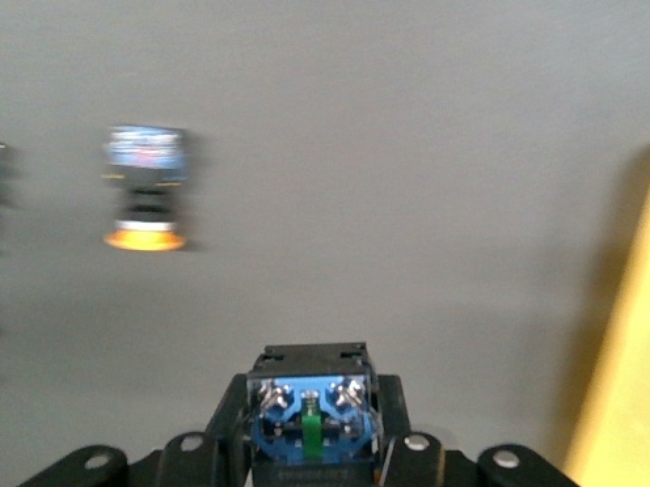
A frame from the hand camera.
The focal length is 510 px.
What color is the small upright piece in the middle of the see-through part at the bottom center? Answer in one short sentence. The small upright piece is green.
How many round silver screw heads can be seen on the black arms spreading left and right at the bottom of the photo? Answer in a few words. Four screw heads
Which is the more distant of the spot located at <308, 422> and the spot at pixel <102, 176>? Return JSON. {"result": "spot at pixel <102, 176>"}
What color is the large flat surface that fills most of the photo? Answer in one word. Grey
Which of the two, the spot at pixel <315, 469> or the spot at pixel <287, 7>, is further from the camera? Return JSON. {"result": "spot at pixel <287, 7>"}
